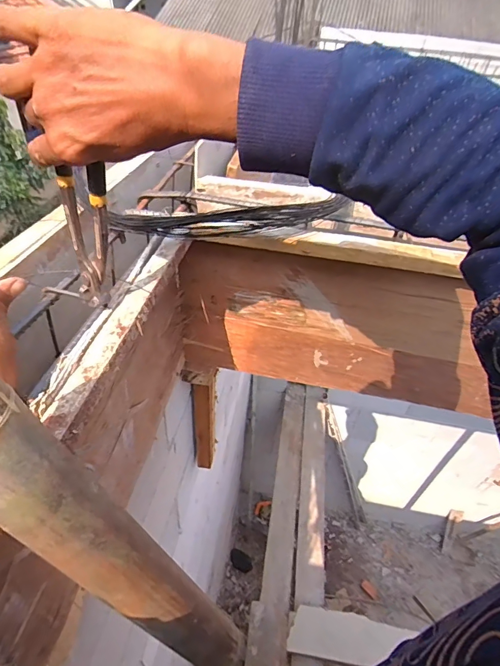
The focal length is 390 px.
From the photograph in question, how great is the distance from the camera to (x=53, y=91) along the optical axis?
238mm

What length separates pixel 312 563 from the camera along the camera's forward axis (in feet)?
6.59

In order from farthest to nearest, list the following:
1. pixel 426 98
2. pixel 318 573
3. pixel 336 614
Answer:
pixel 318 573 → pixel 336 614 → pixel 426 98

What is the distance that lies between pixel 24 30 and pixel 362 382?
0.62 metres

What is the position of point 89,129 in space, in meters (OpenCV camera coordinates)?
(-0.100, -0.127, 0.246)

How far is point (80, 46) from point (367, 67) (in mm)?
166

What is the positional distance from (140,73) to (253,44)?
0.07 meters

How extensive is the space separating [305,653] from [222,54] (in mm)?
2155

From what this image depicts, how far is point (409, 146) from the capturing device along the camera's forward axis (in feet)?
0.70

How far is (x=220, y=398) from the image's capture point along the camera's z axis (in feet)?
5.17

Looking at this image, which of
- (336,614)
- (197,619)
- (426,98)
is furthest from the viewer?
(336,614)

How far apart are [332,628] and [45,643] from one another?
5.976ft

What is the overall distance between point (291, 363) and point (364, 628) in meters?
1.72

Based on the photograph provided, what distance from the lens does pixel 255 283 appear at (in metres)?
0.59

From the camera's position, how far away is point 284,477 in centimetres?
233.7

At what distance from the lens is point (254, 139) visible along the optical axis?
0.780 ft

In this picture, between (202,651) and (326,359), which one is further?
(326,359)

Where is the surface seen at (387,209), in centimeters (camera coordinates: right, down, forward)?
(8.7, -7.7, 24.7)

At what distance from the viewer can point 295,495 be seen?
7.457ft

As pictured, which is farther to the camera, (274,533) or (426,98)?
(274,533)

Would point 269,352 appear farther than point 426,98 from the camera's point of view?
Yes

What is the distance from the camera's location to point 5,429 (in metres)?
0.20

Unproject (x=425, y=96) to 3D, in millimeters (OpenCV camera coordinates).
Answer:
(93, -126, 209)
